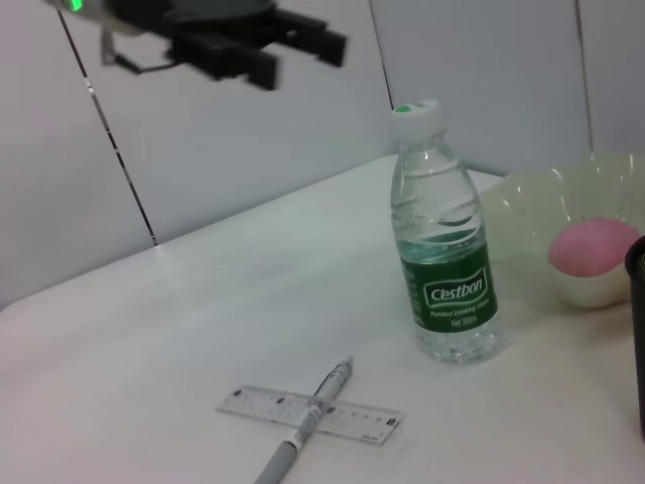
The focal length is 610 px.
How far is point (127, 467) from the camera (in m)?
0.415
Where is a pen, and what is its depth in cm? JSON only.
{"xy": [285, 456], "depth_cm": 37.1}
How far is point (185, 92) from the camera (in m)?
0.801
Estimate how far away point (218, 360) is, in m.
0.513
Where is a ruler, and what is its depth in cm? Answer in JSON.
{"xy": [366, 424], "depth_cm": 38.5}
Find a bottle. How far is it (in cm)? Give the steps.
Position in the image: (437, 222)
Edges: (414, 103), (465, 362)
Apparent size = √((465 − 414)² + (362 − 103)²) = 264 px
Real size ≈ 17.6 cm
Depth = focal length × real size / apparent size = 610 × 17.6 / 264 = 40.7 cm
